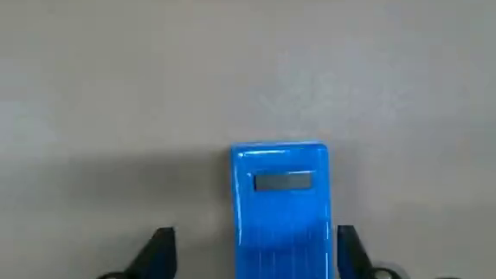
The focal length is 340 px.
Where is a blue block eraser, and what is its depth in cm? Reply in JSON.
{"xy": [280, 178], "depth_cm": 17.2}
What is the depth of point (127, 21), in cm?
20.9
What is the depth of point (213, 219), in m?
0.205
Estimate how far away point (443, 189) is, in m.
0.213
